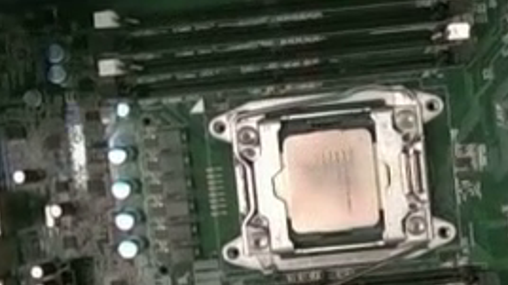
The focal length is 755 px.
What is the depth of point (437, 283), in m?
0.33
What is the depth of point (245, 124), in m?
0.33
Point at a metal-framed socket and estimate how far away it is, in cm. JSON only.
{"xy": [330, 179], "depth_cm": 32.7}
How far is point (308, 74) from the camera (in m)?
0.33
